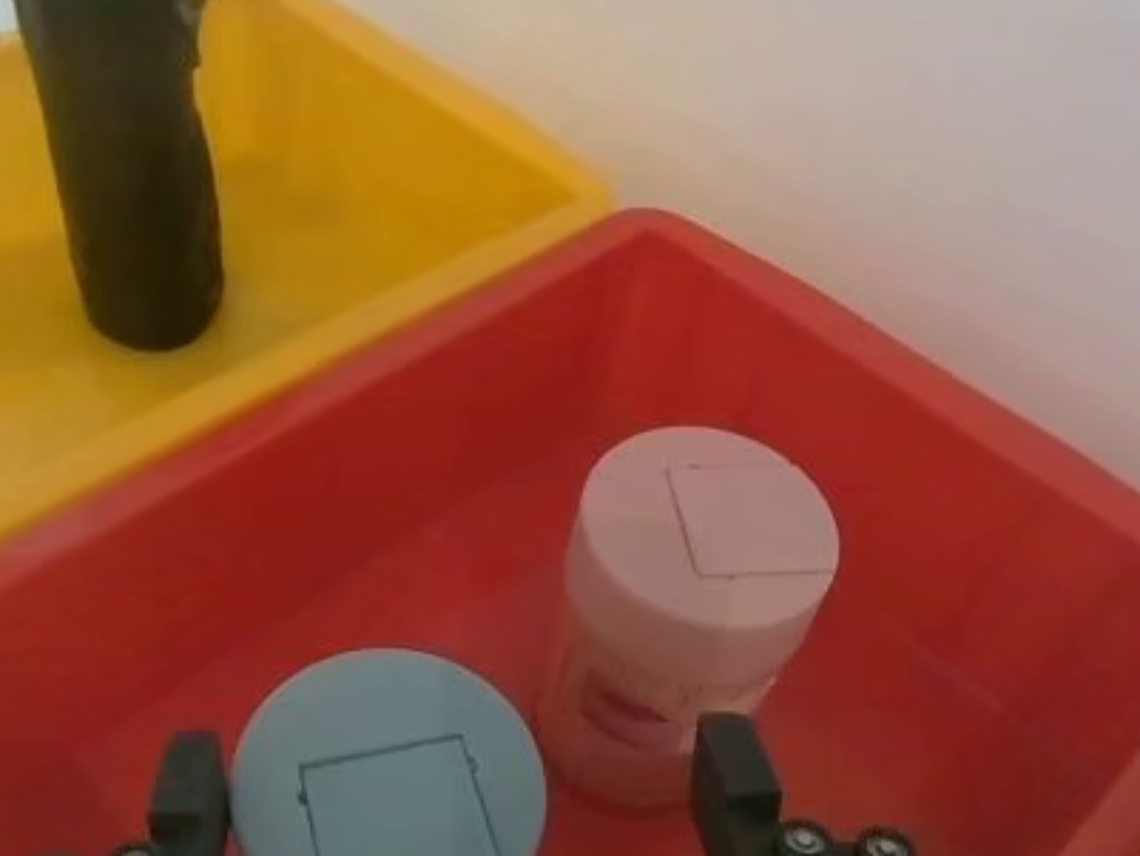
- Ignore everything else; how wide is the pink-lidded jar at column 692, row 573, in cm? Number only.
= 4.4
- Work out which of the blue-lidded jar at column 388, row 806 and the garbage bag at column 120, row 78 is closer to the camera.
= blue-lidded jar
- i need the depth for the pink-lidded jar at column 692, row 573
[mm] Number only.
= 199
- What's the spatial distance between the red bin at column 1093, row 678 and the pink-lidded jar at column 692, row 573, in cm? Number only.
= 11.6
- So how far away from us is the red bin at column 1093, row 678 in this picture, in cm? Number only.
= 24.7
